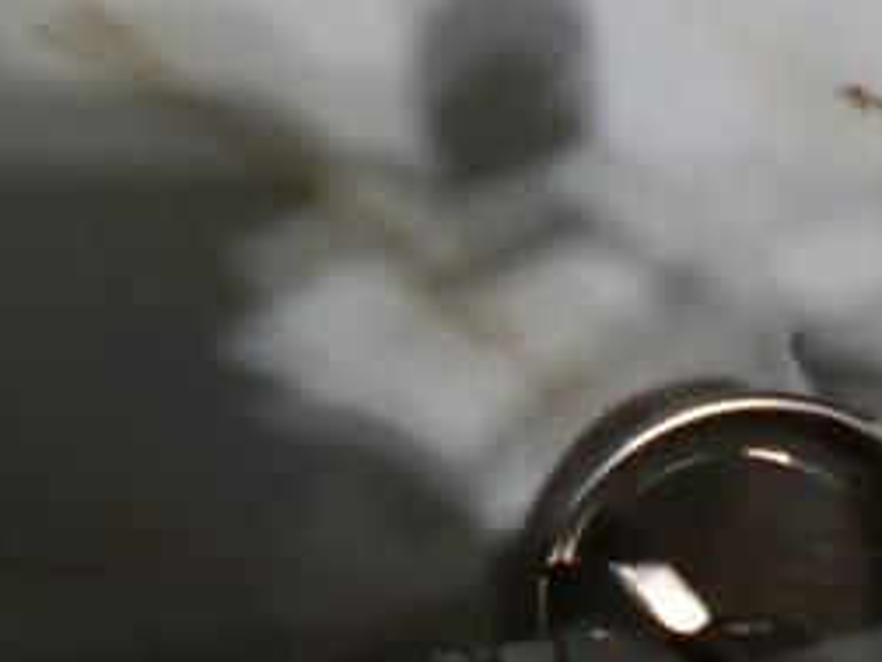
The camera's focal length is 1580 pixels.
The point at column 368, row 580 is 0 inches above the table.
